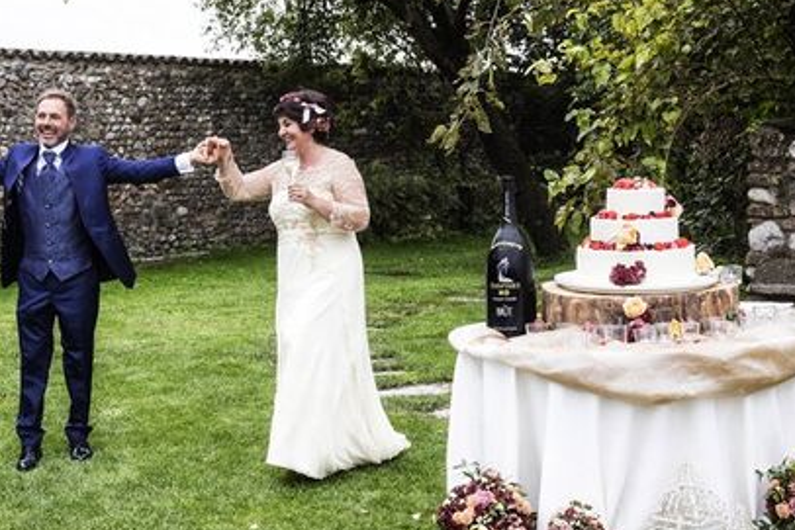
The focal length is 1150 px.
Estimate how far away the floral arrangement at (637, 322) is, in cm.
409.4
